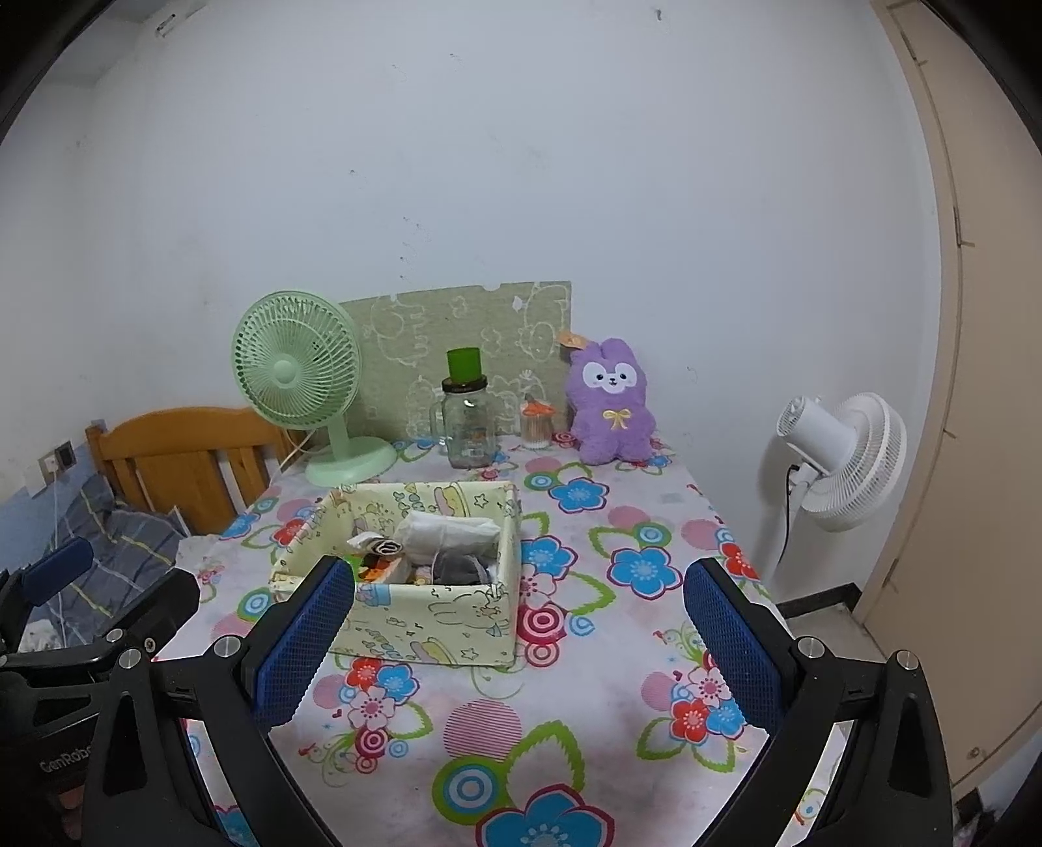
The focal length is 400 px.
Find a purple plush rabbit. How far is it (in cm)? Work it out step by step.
Position in the image: (609, 401)
Edge pixels: (567, 403), (646, 396)
Span in pixels = √((646 − 567)² + (403 − 396)²) = 79 px
Real span ≈ 13.3 cm
Depth = focal length × real span / span in pixels = 400 × 13.3 / 79 = 67.3 cm
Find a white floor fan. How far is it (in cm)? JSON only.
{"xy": [840, 456], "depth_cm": 57.0}
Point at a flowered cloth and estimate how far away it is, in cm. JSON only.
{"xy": [586, 651], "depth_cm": 30.9}
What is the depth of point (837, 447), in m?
0.57
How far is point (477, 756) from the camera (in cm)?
22.3
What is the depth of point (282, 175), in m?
0.56
